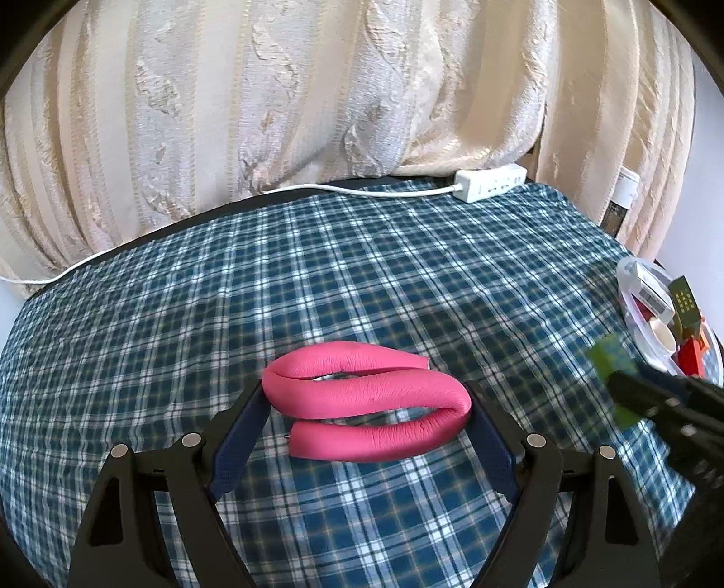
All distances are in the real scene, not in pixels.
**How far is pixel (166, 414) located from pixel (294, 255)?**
It comes to 19.9 cm.

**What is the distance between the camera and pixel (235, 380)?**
About 18.1 cm.

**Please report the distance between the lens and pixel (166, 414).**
It's about 15.6 cm away.

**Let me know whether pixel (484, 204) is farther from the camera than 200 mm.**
yes

